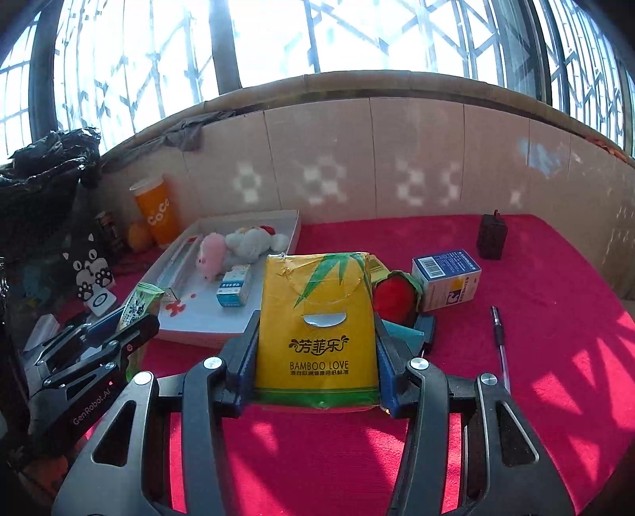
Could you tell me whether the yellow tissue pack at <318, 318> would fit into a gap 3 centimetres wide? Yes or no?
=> no
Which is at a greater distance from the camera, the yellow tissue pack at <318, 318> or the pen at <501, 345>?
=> Of the yellow tissue pack at <318, 318> and the pen at <501, 345>, the one sitting further away is the pen.
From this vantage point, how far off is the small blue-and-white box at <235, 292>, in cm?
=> The small blue-and-white box at <235, 292> is at a depth of 32.0 centimetres.
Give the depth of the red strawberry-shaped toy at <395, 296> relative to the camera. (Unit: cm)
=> Relative to the camera, the red strawberry-shaped toy at <395, 296> sits at a depth of 25.9 centimetres.
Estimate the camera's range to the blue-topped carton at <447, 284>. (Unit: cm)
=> Along the camera's viewing axis, the blue-topped carton at <447, 284> is 25.8 centimetres out.
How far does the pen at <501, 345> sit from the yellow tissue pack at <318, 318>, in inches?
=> The yellow tissue pack at <318, 318> and the pen at <501, 345> sit about 9.8 inches from each other.
